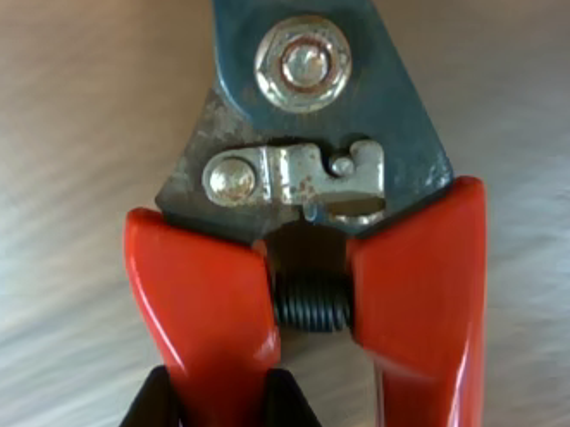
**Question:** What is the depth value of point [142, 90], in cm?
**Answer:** I'd estimate 9.3 cm.

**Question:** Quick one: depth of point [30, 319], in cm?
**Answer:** Approximately 10.4 cm.

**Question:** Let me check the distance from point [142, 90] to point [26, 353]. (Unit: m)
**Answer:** Best guess: 0.057 m.

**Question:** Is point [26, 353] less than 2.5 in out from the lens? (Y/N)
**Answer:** N.

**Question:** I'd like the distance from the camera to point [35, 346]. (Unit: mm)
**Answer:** I'd say 106 mm.

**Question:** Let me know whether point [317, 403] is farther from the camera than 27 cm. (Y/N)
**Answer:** N.

